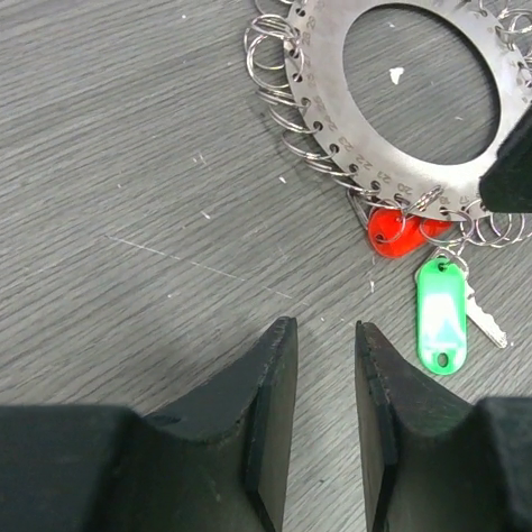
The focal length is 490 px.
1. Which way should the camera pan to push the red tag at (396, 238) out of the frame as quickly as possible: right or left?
left
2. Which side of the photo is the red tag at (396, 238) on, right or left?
right
